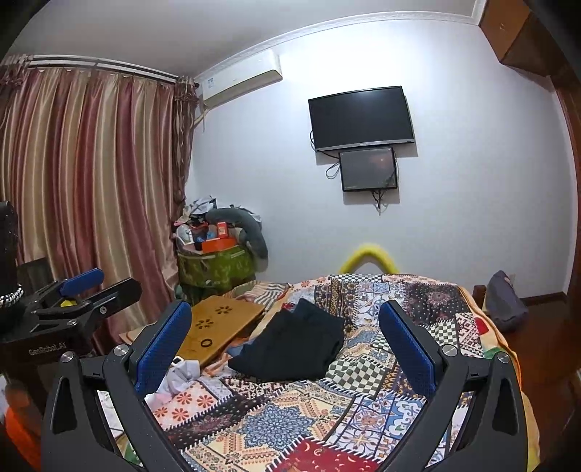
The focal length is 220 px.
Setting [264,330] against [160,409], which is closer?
[160,409]

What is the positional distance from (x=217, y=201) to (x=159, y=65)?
1626 millimetres

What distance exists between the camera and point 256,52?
5.113 feet

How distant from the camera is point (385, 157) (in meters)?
1.329

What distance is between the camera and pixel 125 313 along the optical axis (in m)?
1.293

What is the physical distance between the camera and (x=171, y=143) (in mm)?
1869

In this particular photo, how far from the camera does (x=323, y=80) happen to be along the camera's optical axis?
1434 mm

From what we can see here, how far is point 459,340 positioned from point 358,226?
120.6cm

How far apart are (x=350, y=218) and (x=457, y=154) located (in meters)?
0.962

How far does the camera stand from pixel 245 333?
0.849m

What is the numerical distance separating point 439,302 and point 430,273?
954mm

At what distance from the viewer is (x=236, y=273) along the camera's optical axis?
1784 mm

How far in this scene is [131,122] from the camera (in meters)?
1.408

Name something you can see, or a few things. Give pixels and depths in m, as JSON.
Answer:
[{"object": "wooden lap tray", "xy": [217, 326], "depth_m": 0.831}]

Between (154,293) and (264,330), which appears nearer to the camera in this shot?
(264,330)

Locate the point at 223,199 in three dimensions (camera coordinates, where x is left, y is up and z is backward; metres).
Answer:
(0.572, 0.392, -2.071)

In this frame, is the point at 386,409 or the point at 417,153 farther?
the point at 417,153

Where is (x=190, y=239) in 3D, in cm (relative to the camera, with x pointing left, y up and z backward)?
(82.0, 0.8, -186.1)
